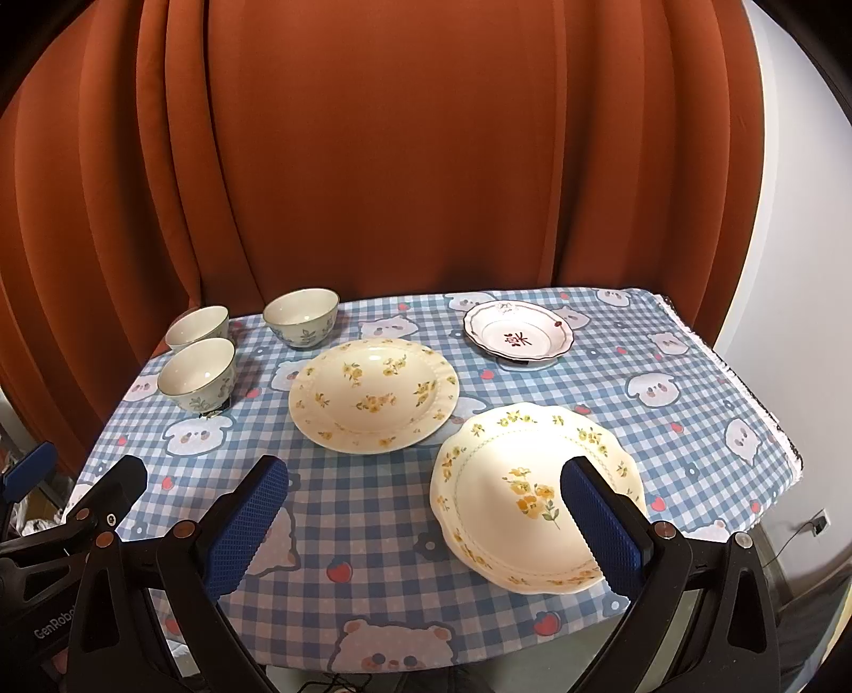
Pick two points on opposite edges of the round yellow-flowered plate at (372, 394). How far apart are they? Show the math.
Real size ≈ 20.6 cm
Edge pixels: (288, 396), (459, 396)
Size in pixels = 459 - 288 = 171 px
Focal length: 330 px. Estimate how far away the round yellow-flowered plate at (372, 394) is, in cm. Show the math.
Distance = focal length * real size / size in pixels = 330 * 20.6 / 171 = 39.8 cm
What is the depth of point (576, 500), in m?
0.093
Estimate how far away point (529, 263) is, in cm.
62.5
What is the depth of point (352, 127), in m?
0.419
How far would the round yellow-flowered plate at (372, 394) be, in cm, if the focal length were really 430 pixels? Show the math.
Distance = focal length * real size / size in pixels = 430 * 20.6 / 171 = 51.8 cm
